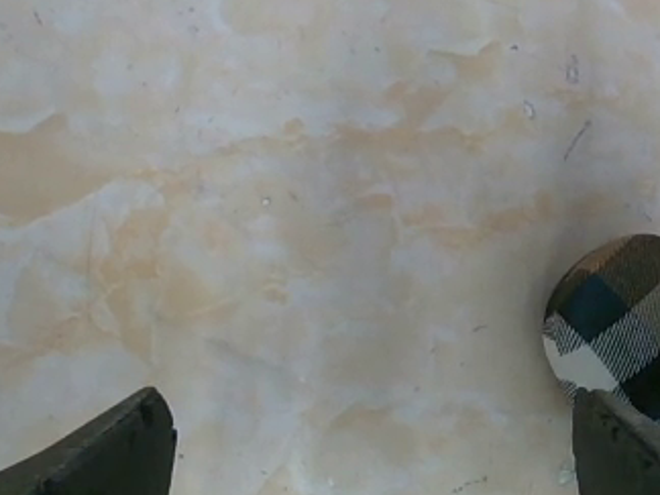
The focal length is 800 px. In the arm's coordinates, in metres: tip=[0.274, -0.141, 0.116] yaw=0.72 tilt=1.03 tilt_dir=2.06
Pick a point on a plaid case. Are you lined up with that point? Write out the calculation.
Plaid case: at (640, 328)
Going straight down, the gripper lands at: (263, 408)
Error right in the image ≈ 0.112 m
Error up in the image ≈ 0.025 m
Image right, in the arm's axes = (cos(yaw), sin(yaw)) = (cos(0.72), sin(0.72)) = (0.752, 0.659)
Image up, in the arm's axes = (-sin(yaw), cos(yaw)) = (-0.659, 0.752)
Move = error right × image right + error up × image up = 0.112 × (0.752, 0.659) + 0.025 × (-0.659, 0.752) = (0.068, 0.093) m
Target = tip + move = (0.274, -0.141) + (0.068, 0.093) = (0.342, -0.048) m
Distance to move = √(0.068² + 0.093²) = 0.115 m
Lined up (within 0.02 m)? 0.115 ≥ 0.02, so no
